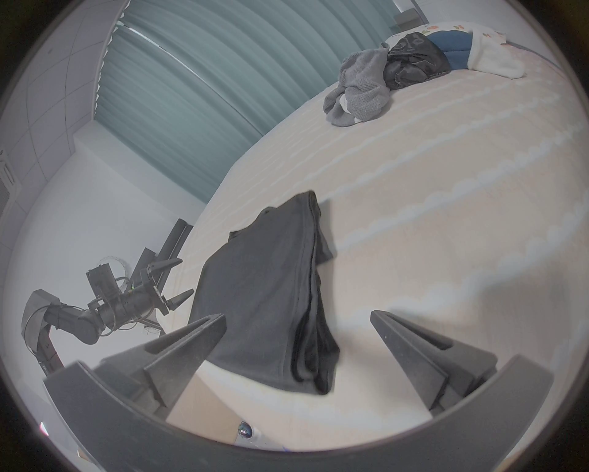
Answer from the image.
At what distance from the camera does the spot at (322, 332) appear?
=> approximately 4.7 in
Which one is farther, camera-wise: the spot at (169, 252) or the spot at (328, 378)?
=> the spot at (169, 252)
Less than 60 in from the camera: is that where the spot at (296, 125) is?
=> yes
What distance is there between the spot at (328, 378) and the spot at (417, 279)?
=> approximately 3.9 in
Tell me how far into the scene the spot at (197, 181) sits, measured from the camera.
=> approximately 82.8 in
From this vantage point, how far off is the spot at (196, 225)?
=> approximately 36.3 in
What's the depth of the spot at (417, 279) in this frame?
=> approximately 3.7 in
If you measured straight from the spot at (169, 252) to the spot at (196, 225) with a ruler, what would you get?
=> approximately 59.7 in
